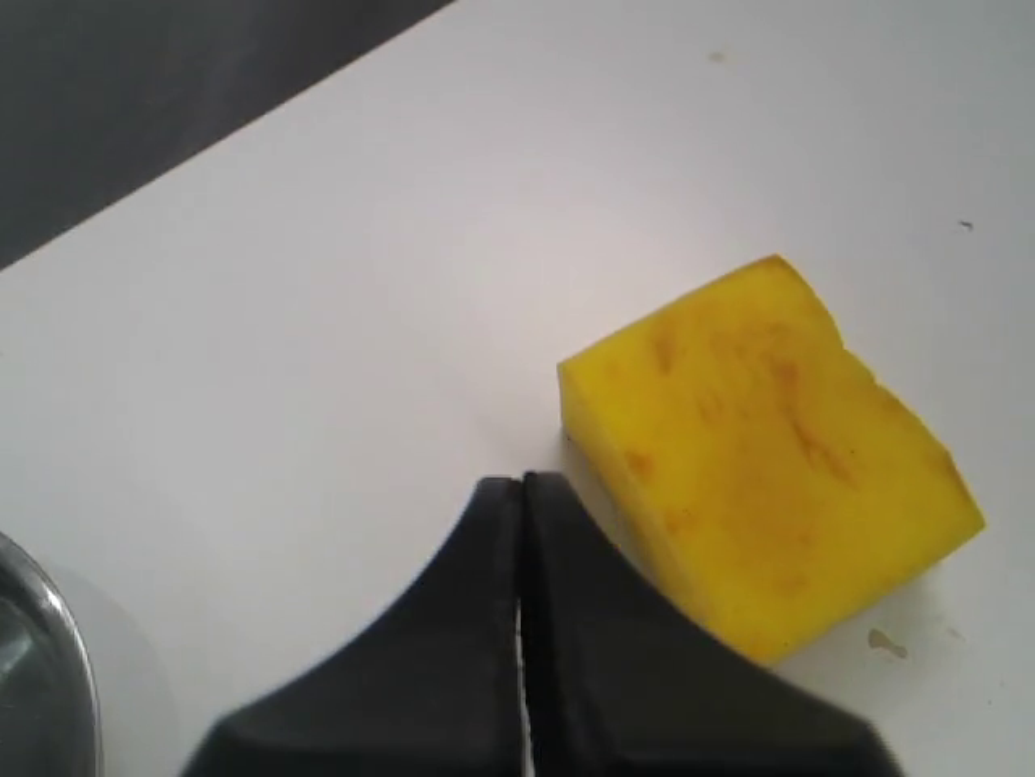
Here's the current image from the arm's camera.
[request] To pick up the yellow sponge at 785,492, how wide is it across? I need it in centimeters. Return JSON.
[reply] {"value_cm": 10.0}
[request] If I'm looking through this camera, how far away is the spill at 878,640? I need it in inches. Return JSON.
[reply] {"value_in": 11.8}
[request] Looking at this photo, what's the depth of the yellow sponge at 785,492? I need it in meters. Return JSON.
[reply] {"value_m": 0.269}
